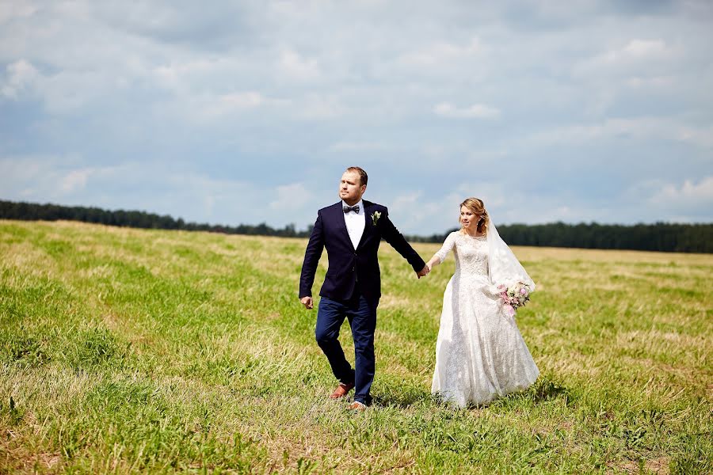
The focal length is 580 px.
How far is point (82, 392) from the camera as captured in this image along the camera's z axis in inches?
229

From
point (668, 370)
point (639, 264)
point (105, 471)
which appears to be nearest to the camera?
point (105, 471)

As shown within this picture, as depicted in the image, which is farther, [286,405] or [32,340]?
[32,340]

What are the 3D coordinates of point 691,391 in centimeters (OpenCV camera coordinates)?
(515, 237, 894)

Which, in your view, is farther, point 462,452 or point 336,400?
point 336,400

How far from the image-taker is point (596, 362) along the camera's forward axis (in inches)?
396

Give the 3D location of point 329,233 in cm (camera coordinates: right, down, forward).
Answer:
(-30, -5, 667)

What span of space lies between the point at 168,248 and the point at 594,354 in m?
16.3

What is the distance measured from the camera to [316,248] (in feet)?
22.3

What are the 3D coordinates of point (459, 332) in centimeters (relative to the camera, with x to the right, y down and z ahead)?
(136, 125, 765)

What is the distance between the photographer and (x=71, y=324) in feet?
30.5

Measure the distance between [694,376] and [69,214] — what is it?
74800 millimetres

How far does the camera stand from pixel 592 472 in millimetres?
5336

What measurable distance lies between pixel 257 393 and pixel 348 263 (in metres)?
2.04

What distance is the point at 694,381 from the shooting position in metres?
9.63

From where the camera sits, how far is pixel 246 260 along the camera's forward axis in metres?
20.8

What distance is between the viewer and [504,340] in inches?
304

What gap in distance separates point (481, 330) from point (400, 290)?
9.93m

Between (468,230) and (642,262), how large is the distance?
43.1 meters

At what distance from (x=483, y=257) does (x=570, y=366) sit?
3148 mm

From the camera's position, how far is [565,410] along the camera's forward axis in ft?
23.2

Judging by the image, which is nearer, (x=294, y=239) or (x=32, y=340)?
(x=32, y=340)

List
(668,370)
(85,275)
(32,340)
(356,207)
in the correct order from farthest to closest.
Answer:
(85,275) > (668,370) > (32,340) > (356,207)
